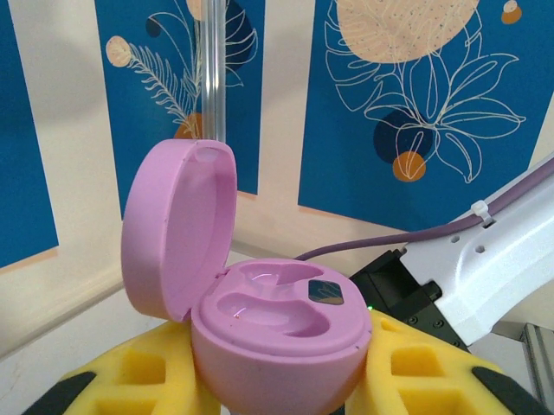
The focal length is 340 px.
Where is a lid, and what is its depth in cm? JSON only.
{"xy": [182, 202], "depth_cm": 8.3}
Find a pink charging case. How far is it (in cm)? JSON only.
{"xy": [177, 228], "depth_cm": 8.2}
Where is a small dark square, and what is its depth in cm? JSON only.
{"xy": [322, 291], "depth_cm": 8.2}
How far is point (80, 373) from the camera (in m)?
0.061
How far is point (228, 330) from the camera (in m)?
0.062
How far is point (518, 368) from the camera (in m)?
0.536
